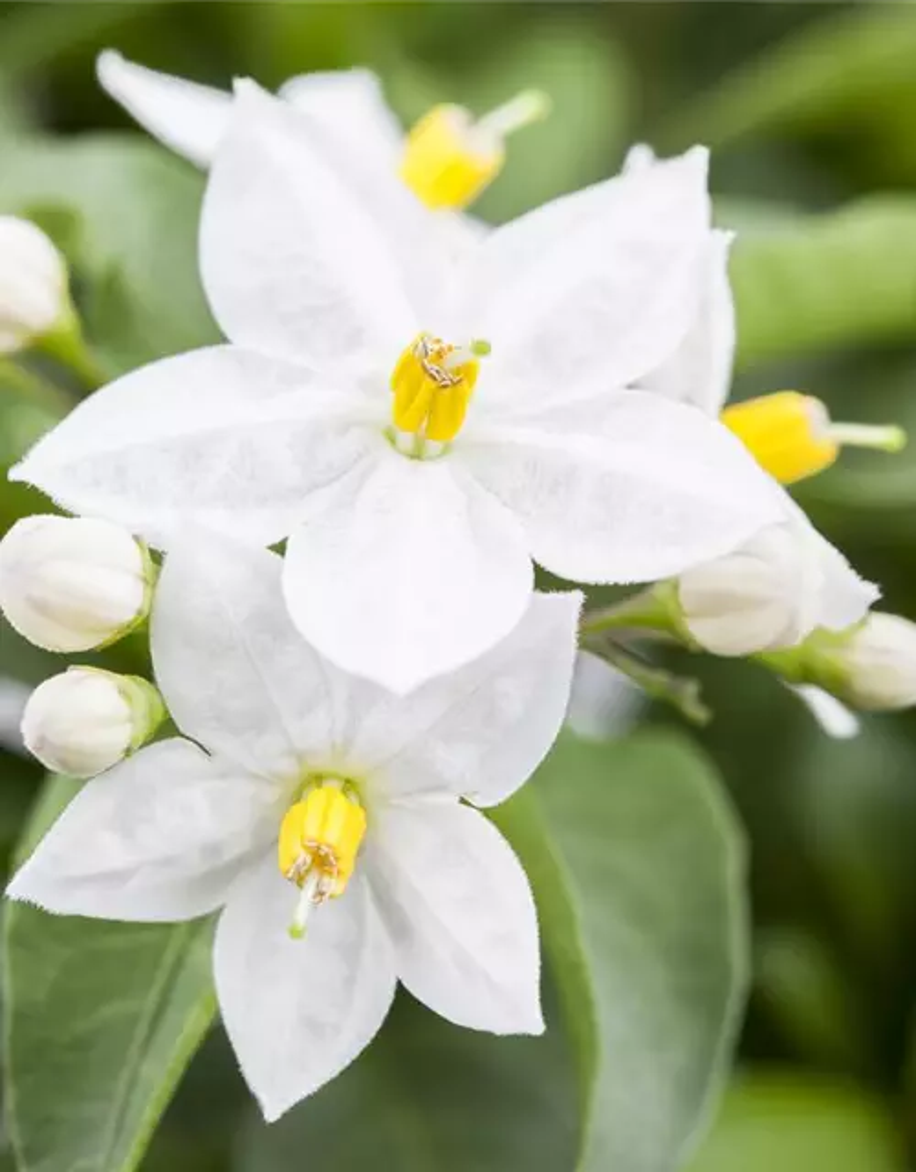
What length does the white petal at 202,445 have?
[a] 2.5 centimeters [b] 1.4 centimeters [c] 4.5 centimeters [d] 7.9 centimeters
b
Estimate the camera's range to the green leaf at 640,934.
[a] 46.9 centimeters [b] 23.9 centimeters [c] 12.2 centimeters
c
